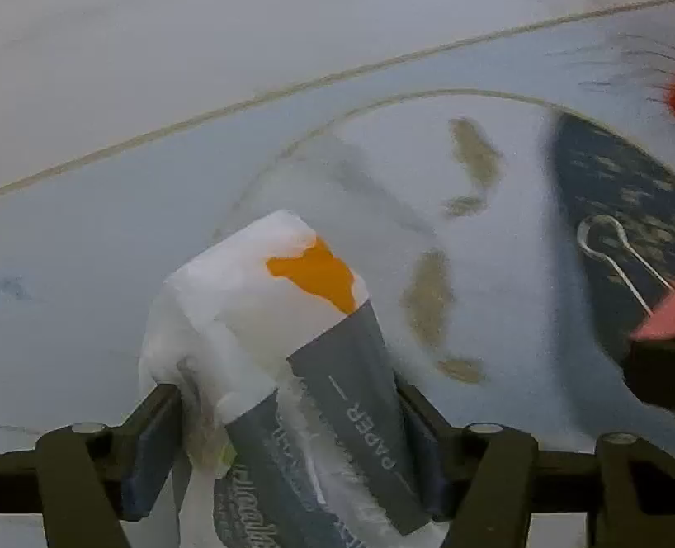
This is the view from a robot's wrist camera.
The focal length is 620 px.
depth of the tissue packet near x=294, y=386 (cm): 10.9
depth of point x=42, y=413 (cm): 16.6
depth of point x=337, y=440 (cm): 10.9
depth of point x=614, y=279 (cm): 21.6
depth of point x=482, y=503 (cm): 8.1
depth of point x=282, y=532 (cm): 10.2
